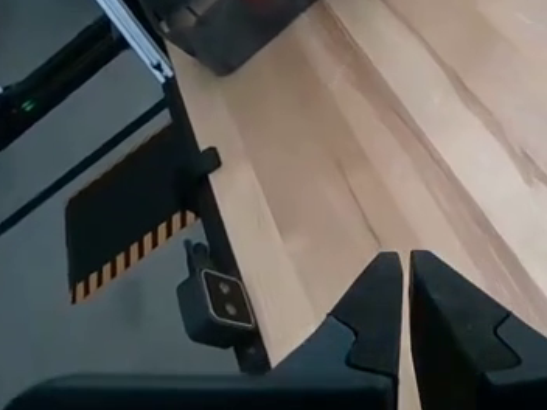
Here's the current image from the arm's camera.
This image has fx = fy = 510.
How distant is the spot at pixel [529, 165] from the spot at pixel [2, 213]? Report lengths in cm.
252.8 cm

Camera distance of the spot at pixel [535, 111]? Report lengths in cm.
32.8 cm

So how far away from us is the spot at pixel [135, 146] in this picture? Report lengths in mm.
2098 mm

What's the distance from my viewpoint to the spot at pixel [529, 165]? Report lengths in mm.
316 mm

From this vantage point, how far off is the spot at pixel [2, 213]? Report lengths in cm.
244.9 cm

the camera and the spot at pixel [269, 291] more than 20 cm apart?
yes

